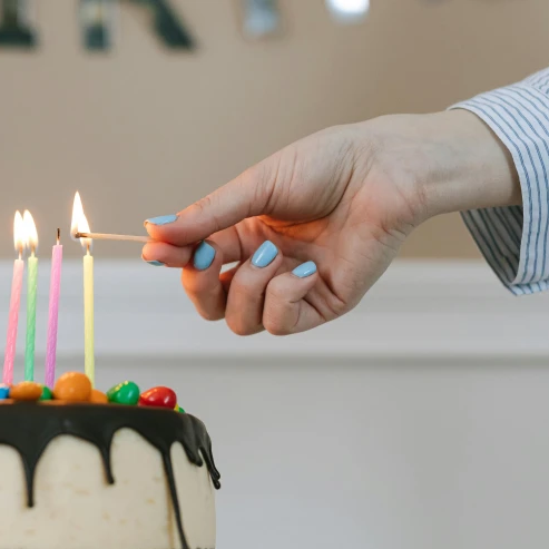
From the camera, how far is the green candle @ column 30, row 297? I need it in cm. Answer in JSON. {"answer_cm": 54.7}
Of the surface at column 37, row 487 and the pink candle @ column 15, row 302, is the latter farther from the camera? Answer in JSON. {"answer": true}
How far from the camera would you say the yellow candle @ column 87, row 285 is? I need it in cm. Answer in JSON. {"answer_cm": 54.7}
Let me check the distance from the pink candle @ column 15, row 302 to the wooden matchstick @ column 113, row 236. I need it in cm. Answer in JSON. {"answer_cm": 5.0}
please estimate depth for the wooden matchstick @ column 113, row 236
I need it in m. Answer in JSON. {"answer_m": 0.545}
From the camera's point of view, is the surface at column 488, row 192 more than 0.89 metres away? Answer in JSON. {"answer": false}
